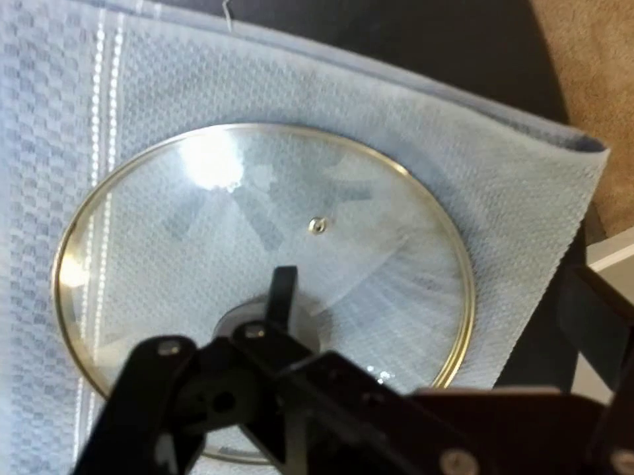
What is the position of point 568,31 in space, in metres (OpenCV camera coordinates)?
(0.520, -0.426, 0.980)

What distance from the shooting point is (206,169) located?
0.285 m

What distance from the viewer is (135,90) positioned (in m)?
0.266

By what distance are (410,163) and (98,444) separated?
234mm

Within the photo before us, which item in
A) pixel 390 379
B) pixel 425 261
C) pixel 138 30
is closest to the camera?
pixel 138 30

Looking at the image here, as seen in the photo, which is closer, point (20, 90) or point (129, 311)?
point (20, 90)

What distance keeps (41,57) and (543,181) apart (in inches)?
11.24

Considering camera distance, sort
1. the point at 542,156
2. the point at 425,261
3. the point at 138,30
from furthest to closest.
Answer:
the point at 425,261
the point at 542,156
the point at 138,30

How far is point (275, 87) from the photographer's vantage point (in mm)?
266

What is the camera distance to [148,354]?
0.106 meters

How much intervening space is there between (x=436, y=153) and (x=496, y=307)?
0.121 meters

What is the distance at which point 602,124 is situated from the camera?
1.058 m

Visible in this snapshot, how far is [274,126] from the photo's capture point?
27.4cm

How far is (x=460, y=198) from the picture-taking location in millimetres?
292

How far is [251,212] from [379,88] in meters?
0.104

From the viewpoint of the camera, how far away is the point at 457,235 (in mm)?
298

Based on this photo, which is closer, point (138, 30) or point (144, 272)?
point (138, 30)

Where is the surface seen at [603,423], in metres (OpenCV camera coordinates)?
(0.046, 0.030, 0.075)

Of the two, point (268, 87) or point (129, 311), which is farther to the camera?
point (129, 311)

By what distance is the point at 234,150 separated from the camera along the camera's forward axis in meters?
0.280

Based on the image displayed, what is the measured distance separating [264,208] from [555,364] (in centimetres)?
24.3

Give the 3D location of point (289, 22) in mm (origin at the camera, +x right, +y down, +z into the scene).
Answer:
(-14, -113, 256)

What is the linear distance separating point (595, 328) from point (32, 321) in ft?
1.080
